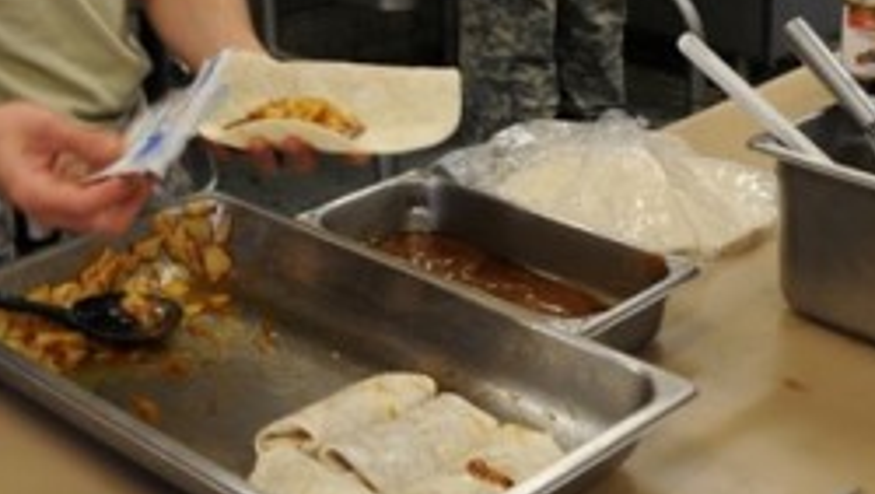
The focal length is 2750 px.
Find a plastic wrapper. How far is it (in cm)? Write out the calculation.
Pixel: (624, 183)
Endpoints: (446, 155), (775, 215)
Span in the image = √((775 - 446)² + (215 - 155)²) = 334 px
Real span ≈ 30.1 cm
Distance = focal length × real span / span in the image = 2750 × 30.1 / 334 = 247.8 cm
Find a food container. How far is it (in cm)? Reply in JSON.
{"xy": [316, 355], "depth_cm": 223.8}
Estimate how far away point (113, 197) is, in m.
2.09
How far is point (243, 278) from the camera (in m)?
2.33
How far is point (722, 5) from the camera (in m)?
5.13
